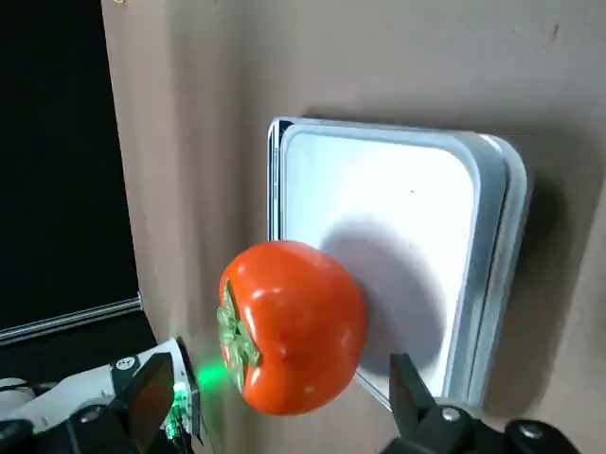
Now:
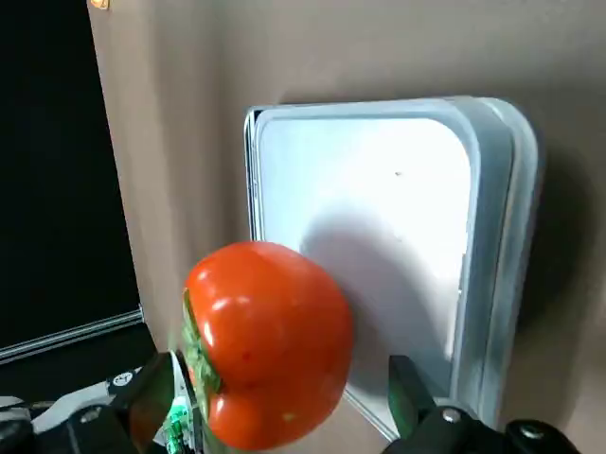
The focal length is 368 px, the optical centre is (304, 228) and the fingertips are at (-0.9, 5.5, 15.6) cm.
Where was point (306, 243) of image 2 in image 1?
[326, 243]
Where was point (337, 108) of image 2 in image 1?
[360, 130]
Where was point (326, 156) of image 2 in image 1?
[348, 170]
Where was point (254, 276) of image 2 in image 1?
[287, 271]
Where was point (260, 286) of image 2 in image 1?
[293, 279]
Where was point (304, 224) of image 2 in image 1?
[325, 226]
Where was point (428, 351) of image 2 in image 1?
[429, 337]
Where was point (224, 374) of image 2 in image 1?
[262, 350]
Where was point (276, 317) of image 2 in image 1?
[307, 305]
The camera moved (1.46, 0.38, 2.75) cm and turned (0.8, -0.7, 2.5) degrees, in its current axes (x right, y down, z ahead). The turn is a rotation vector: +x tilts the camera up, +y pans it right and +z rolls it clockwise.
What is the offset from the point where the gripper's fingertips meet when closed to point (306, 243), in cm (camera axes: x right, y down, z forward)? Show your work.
Same point in image 1: (326, 243)
Lens distortion: small
Corrected for the turn = (326, 243) rotated by (-0.8, 0.7, -2.5) degrees = (331, 247)
Shift in x = 331 − 306 = 25 px
Pixels from centre = 331 − 304 = 27 px
Depth = (focal length × move right − pixels from centre × move ahead) ÷ shift = (368 × 1.46 − 27 × 2.75) ÷ 25 = (537.28 − 74.25) ÷ 25 = 463.03 ÷ 25 = 18.5 cm
Right of the camera = (x − centre x) × depth ÷ focal length = (306 − 304) × 18.5 ÷ 368 = 0.1 cm
Down from the camera = (y − centre y) × depth ÷ focal length = (243 − 228) × 18.5 ÷ 368 = 0.8 cm
From the fingertips = (right, down, depth) − fingertips = (0.1, 0.8, 18.5) − (-0.9, 5.5, 15.6) = (1.0, -4.7, 2.9) cm
Between the fingers? no
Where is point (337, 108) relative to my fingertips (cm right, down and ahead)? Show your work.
Same point in image 1: (360, 130)
Lens distortion: small
Corrected for the turn = (360, 130) rotated by (-0.8, 0.7, -2.5) degrees = (360, 133)
Shift in y = 133 − 108 = 25 px
Pixels from centre = 133 − 228 = -95 px
Depth = (focal length × move down − pixels from centre × move ahead) ÷ shift = (368 × 0.38 − (-95) × 2.75) ÷ 25 = (139.84 − (-261.25)) ÷ 25 = 401.09 ÷ 25 = 16.0 cm
Right of the camera = (x − centre x) × depth ÷ focal length = (337 − 304) × 16.0 ÷ 368 = 1.4 cm
Down from the camera = (y − centre y) × depth ÷ focal length = (108 − 228) × 16.0 ÷ 368 = -5.2 cm
From the fingertips = (right, down, depth) − fingertips = (1.4, -5.2, 16.0) − (-0.9, 5.5, 15.6) = (2.3, -10.7, 0.4) cm
Between the fingers? no
